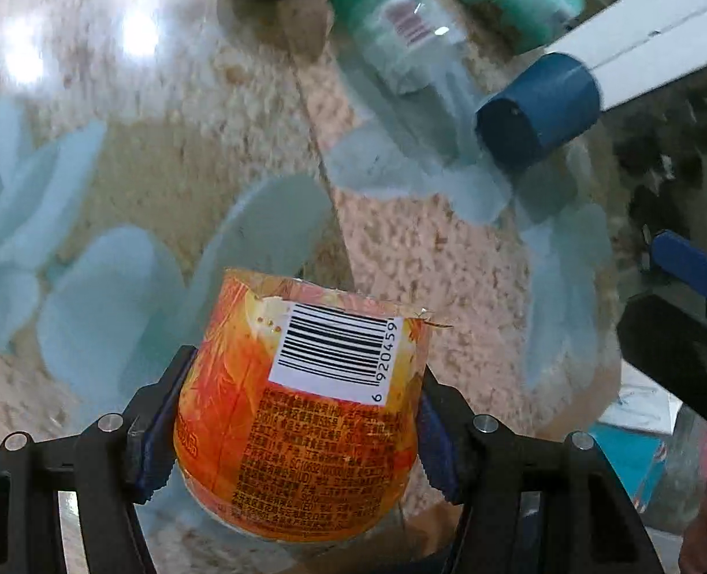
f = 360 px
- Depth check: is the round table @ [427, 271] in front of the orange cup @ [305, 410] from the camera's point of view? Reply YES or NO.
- NO
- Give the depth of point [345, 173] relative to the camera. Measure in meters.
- 0.195 m
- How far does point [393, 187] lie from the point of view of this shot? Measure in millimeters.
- 207 mm
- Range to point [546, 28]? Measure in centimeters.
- 21.2 cm
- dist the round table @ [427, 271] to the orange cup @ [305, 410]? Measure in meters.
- 0.157 m
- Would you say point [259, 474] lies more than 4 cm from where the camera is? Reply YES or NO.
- YES
